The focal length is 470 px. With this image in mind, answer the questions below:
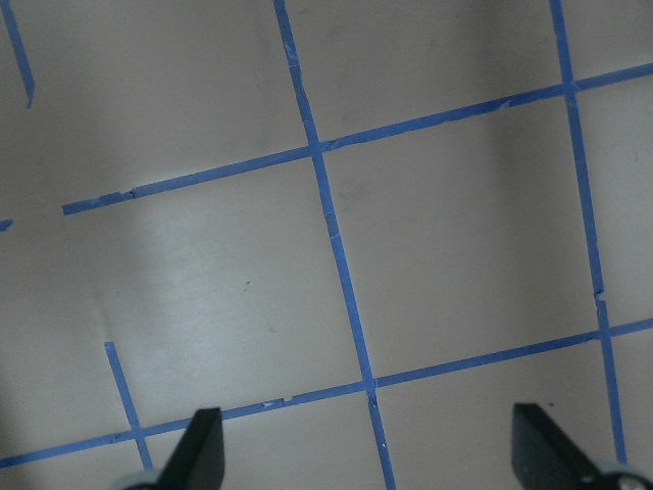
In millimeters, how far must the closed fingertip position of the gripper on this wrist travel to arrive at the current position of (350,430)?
358

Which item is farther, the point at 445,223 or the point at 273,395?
the point at 273,395

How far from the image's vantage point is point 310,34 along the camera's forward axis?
0.43 metres

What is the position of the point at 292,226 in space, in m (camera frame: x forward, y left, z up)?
(0.456, 0.035, 0.018)

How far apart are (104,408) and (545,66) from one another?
1.788 feet

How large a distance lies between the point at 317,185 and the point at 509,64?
0.20 m

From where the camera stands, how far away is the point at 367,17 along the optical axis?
423mm

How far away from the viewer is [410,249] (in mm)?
459

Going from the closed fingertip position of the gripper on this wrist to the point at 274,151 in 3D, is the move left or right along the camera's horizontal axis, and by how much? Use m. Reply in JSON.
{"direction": "left", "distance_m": 0.062}

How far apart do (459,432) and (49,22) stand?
1.830 ft

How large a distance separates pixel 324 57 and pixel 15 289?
1.237ft

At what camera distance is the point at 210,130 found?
1.449 ft

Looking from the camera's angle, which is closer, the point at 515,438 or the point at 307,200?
the point at 515,438

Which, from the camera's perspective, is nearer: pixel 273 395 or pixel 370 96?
pixel 370 96

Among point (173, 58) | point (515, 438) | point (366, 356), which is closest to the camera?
point (515, 438)

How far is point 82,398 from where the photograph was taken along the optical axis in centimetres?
48.9

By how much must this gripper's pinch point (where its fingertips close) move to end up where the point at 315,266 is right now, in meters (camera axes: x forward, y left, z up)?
(0.303, 0.024, 0.036)

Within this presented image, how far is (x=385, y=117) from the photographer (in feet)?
1.44

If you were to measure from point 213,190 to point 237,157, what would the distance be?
1.51 inches

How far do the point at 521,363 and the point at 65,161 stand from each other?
0.49 metres

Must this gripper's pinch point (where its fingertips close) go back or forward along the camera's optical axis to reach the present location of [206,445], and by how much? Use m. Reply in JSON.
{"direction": "back", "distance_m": 0.032}

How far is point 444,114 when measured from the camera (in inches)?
17.18

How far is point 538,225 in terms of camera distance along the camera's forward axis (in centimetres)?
45.3

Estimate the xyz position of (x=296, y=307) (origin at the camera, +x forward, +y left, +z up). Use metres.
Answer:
(0.470, 0.032, -0.062)

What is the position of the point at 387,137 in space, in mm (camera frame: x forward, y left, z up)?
(441, -54, 100)

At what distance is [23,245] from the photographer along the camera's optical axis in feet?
1.52

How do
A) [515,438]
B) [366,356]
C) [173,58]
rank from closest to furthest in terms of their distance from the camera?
[515,438] → [173,58] → [366,356]
